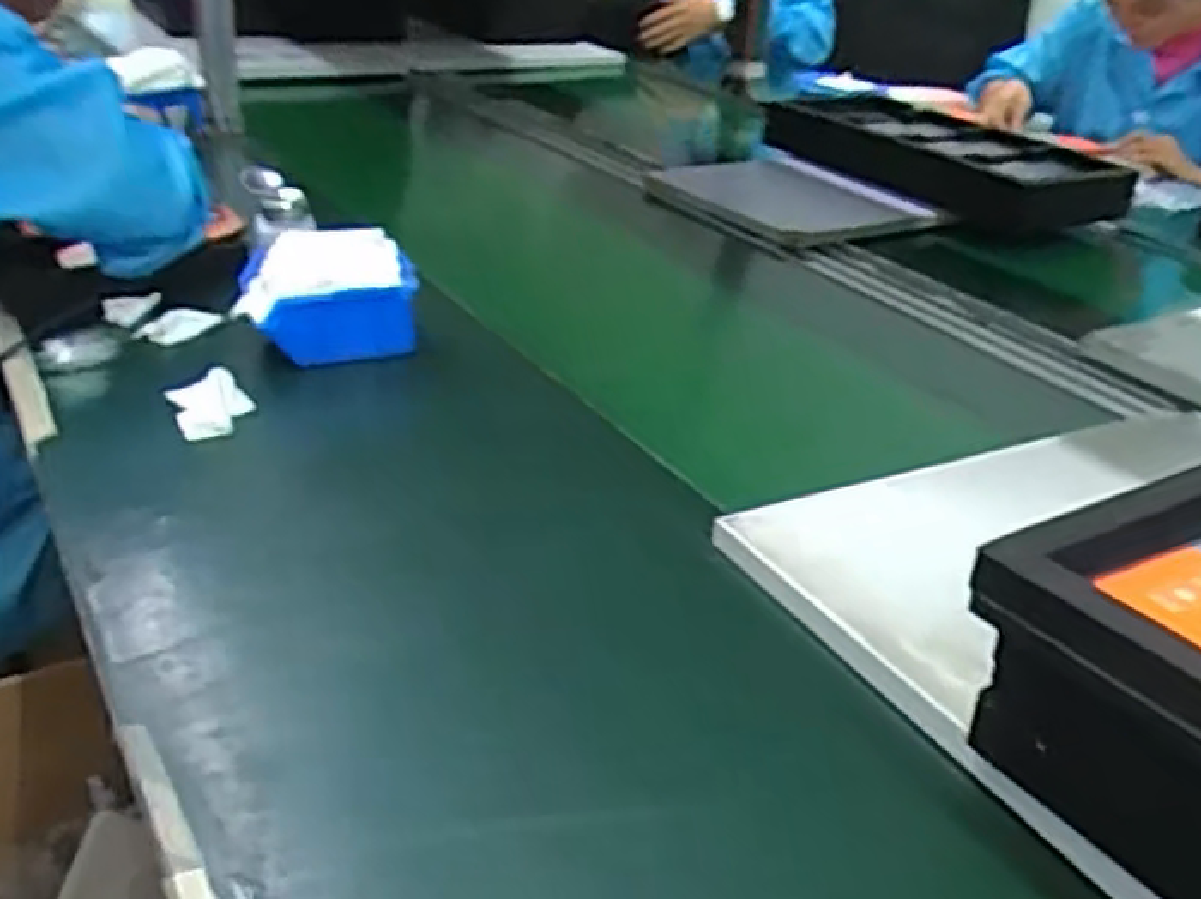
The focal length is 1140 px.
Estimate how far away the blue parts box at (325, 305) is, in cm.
97.0
